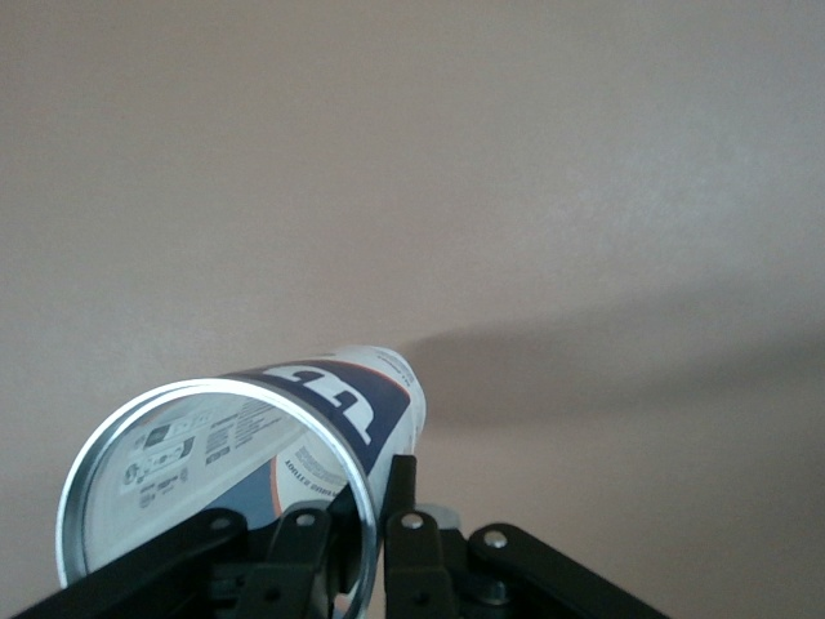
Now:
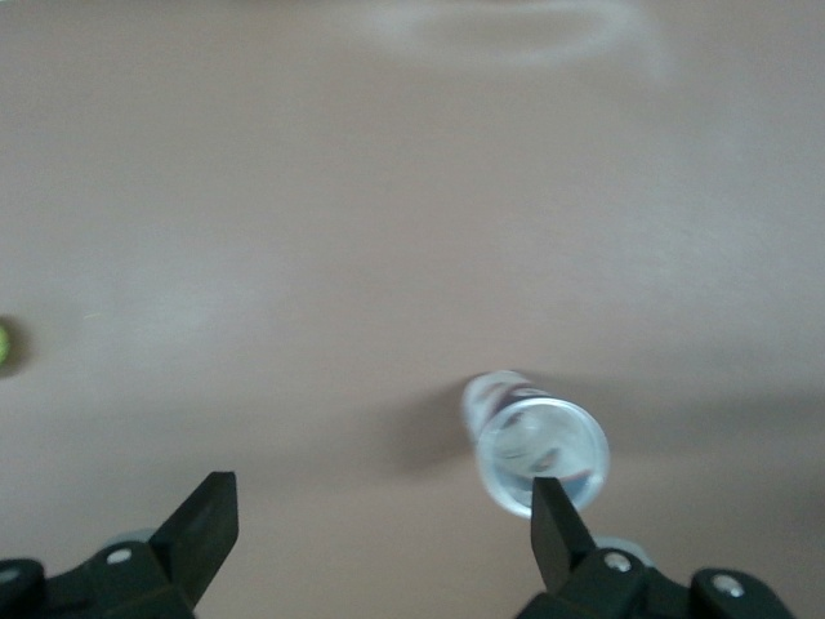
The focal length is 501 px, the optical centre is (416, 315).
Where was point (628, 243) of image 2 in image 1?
[528, 170]
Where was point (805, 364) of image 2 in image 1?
[797, 287]
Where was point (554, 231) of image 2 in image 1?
[427, 174]
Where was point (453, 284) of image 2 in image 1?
[305, 271]
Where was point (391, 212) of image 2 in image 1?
[207, 191]
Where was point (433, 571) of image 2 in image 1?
out of view
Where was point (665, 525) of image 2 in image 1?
[651, 541]
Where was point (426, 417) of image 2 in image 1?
hidden
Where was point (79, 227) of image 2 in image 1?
out of view
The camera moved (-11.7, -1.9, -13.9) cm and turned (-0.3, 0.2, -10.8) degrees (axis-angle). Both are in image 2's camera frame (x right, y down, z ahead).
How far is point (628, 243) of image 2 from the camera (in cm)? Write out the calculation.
Same point in image 1: (528, 170)
Lens distortion: small
Corrected for the turn = (528, 170) rotated by (0.3, -0.2, 10.8) degrees = (552, 191)
Disparity in x = 552 − 628 = -76 px
Pixels from centre = 552 − 416 = 136 px
Depth = (focal length × move right − pixels from centre × move ahead) / disparity = (501 × (-11.7) − 136 × (-13.9)) / (-76) = (-5861.7 − (-1890.4)) / (-76) = -3971.3 / (-76) = 52.3 cm
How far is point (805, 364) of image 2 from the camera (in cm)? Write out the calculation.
Same point in image 1: (797, 287)
Lens distortion: small
Corrected for the turn = (797, 287) rotated by (0.3, -0.2, 10.8) degrees = (793, 356)
Disparity in x = 793 − 805 = -12 px
Pixels from centre = 793 − 416 = 377 px
Depth = (focal length × move right − pixels from centre × move ahead) / disparity = (501 × (-11.7) − 377 × (-13.9)) / (-12) = (-5861.7 − (-5240.3)) / (-12) = -621.4 / (-12) = 51.8 cm
